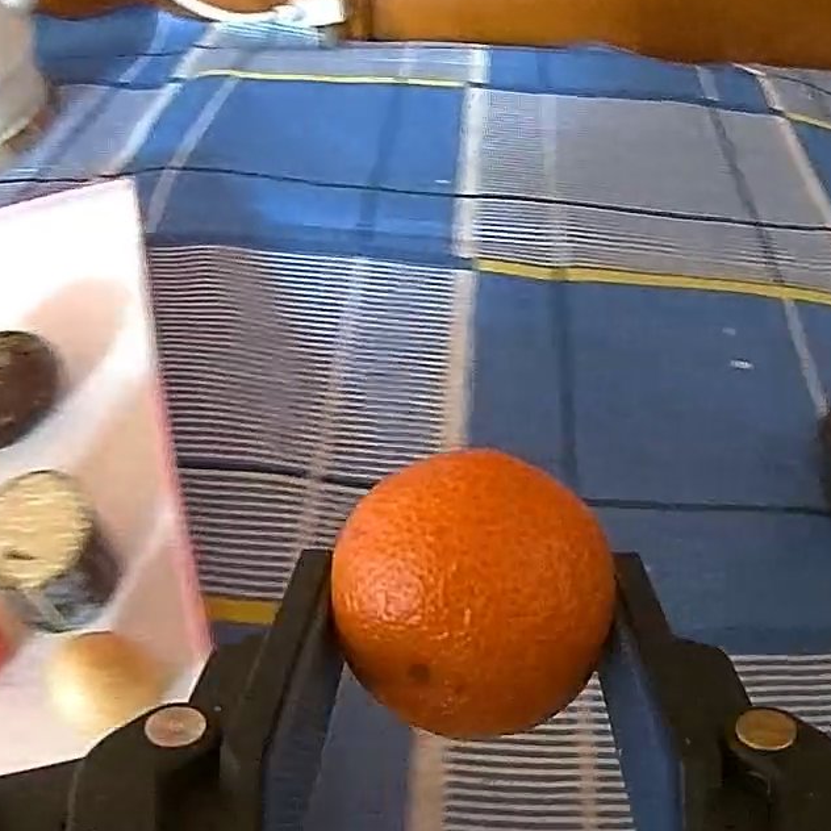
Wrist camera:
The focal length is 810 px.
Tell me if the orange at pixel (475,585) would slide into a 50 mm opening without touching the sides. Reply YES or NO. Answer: YES
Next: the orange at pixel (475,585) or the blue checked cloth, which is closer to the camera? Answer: the orange
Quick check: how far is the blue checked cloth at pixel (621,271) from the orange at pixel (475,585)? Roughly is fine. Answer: 244 mm
